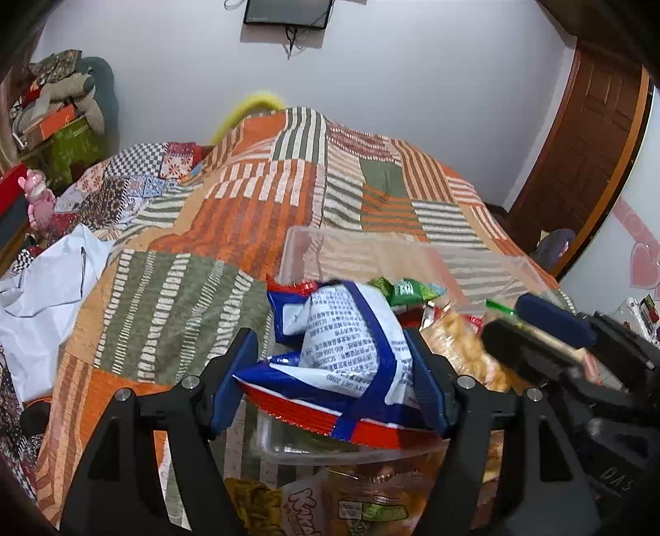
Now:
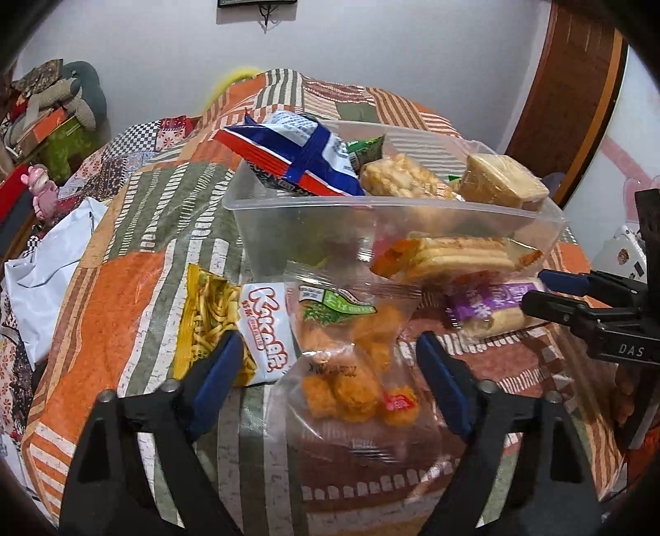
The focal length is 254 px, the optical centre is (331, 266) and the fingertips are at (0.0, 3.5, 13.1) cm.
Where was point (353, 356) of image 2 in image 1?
out of view
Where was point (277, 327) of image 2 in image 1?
[316, 521]
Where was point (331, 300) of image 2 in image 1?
[368, 513]
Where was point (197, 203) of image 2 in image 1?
[202, 330]
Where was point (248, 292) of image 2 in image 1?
[288, 495]
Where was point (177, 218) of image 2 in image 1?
[180, 348]
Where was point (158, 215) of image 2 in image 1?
[155, 334]
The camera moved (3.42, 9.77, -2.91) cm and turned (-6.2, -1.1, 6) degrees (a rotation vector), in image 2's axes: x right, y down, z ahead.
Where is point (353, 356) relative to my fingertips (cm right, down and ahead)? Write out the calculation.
In image 1: out of view, so can't triangulate
Depth by eye ≈ 10.3 cm
Right of the camera ≈ 0.9 cm
Down from the camera ≈ 3.8 cm
From the fingertips = (right, down, depth) − fingertips = (0.9, 3.8, 10.3) − (0.0, 3.5, 13.1) = (0.9, 0.3, -2.8) cm
Is that point where the fingertips would close? maybe
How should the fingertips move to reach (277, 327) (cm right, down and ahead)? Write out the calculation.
In image 1: (316, 521)
Lens distortion: too large to triangulate
Depth by eye ≈ 12.4 cm
Right of the camera = (x − centre x) × depth ÷ focal length = (277 − 331) × 12.4 ÷ 254 = -2.6 cm
Down from the camera = (y − centre y) × depth ÷ focal length = (327 − 266) × 12.4 ÷ 254 = 3.0 cm
From the fingertips = (right, down, depth) − fingertips = (-2.6, 3.0, 12.4) − (0.0, 3.5, 13.1) = (-2.6, -0.5, -0.7) cm
Is that point where the fingertips would close? maybe
